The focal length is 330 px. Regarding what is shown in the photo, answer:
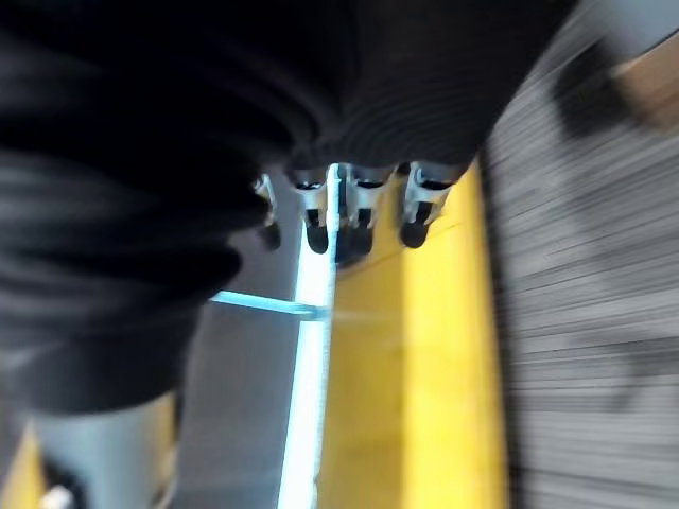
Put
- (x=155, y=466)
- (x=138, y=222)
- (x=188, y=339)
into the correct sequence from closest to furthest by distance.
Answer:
(x=138, y=222) < (x=188, y=339) < (x=155, y=466)

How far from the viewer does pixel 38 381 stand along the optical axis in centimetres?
7.6

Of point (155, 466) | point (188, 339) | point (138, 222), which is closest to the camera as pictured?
point (138, 222)

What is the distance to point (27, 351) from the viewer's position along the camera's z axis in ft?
0.24

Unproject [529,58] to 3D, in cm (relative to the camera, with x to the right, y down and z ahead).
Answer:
(4.5, -4.7, 7.4)

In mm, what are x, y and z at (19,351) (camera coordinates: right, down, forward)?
(-67, 18, 73)

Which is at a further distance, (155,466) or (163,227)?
(155,466)

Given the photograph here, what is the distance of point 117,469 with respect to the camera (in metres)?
0.13

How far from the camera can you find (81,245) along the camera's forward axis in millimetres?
62

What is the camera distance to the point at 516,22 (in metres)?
0.07

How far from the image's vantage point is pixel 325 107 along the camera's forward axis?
0.230 ft

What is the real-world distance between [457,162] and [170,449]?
158mm

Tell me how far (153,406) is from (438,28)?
11.3cm

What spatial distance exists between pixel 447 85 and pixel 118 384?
10.2cm

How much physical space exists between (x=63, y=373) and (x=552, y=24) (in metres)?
0.13

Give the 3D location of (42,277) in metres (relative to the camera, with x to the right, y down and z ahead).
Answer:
(-0.053, 0.001, 0.063)

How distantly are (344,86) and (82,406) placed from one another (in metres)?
0.09

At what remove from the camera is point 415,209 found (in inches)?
5.76

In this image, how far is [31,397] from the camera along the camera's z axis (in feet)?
0.26

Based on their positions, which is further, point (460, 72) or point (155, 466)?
point (155, 466)

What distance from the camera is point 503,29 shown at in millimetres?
67

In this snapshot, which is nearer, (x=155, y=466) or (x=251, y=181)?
(x=251, y=181)
